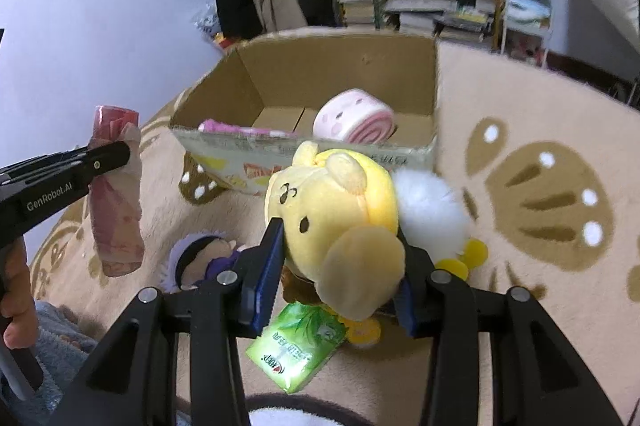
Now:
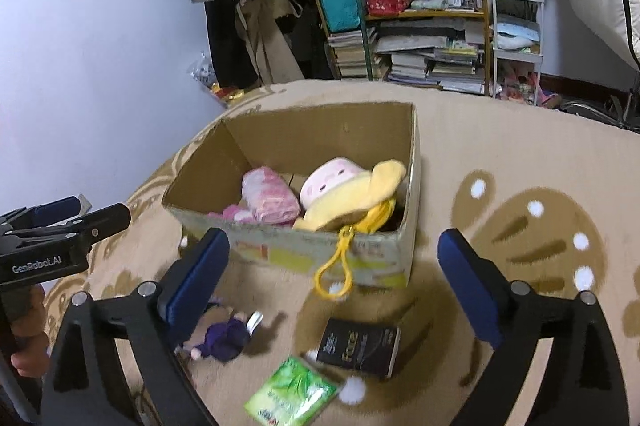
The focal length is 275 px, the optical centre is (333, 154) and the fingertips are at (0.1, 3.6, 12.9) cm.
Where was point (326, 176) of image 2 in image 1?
[343, 104]
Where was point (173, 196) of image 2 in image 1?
[180, 118]
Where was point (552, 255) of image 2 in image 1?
[562, 206]
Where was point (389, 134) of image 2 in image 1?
[411, 66]
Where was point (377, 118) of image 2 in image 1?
[399, 51]
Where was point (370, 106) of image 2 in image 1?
[392, 38]
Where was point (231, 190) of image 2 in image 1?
[241, 117]
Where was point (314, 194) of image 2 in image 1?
[330, 121]
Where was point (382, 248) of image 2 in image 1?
[409, 162]
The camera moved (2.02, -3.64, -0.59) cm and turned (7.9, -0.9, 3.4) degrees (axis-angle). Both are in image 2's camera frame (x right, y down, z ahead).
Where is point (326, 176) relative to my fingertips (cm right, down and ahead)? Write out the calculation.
In image 1: (343, 104)
Lens distortion: small
With the camera's turn undone = (343, 104) rotated by (-7.9, 0.9, -3.4) degrees = (345, 142)
Disparity in y = 142 − 176 = -34 px
Pixels from centre = 142 − 154 = -12 px
Depth = (focal length × move down − pixels from centre × move ahead) / disparity = (275 × (-3.64) − (-12) × (-0.59)) / (-34) = (-1001 − 7.08) / (-34) = -1008.08 / (-34) = 29.6 cm
Right of the camera = (x − centre x) × depth / focal length = (326 − 333) × 29.6 / 275 = -0.8 cm
Down from the camera = (y − centre y) × depth / focal length = (176 − 154) × 29.6 / 275 = 2.4 cm
From the fingertips = (right, down, depth) − fingertips = (-0.8, 2.4, 29.6) − (0.1, 3.6, 12.9) = (-0.9, -1.2, 16.7) cm
Between the fingers? no
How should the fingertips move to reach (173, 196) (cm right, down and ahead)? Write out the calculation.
In image 1: (180, 118)
Lens distortion: too large to triangulate
Depth ≈ 26.3 cm
Right of the camera ≈ -17.5 cm
Down from the camera ≈ 4.6 cm
From the fingertips = (right, down, depth) − fingertips = (-17.5, 4.6, 26.3) − (0.1, 3.6, 12.9) = (-17.6, 1.0, 13.4) cm
Between the fingers? no
